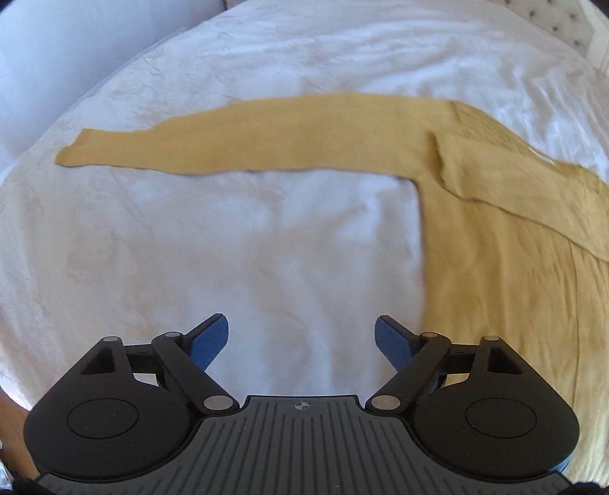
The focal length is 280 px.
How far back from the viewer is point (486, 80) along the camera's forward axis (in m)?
0.34

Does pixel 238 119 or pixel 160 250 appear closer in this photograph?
pixel 160 250

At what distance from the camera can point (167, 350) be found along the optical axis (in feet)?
0.27

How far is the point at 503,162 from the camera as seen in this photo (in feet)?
0.83

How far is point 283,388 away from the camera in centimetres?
17.5

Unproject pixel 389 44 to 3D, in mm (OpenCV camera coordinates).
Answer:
(152, -368, 373)

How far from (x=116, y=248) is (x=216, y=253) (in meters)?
0.09

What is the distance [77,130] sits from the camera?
26.5cm

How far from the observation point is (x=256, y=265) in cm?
21.0

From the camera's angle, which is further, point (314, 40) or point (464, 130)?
point (314, 40)

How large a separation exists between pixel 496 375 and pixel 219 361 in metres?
0.17

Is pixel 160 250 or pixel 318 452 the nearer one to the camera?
pixel 318 452

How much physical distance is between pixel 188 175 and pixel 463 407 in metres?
0.27

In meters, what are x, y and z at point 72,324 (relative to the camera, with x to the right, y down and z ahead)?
(-0.193, 0.058, 0.173)

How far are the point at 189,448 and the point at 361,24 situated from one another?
63.4 centimetres

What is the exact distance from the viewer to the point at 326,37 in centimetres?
37.4

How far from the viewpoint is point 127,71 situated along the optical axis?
1.045 ft
